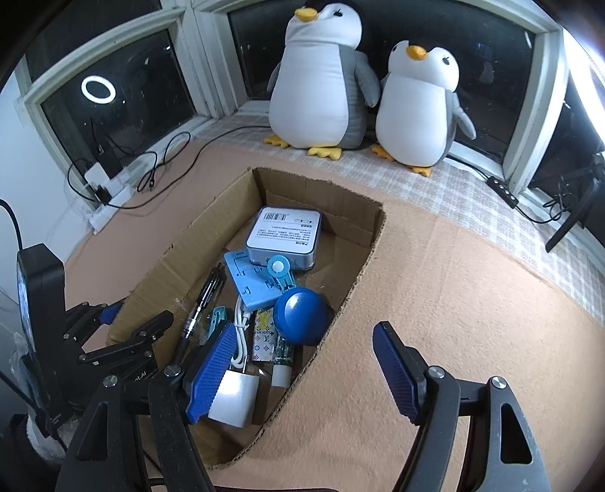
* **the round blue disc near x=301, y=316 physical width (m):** 0.05
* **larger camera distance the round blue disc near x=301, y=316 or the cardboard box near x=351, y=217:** cardboard box
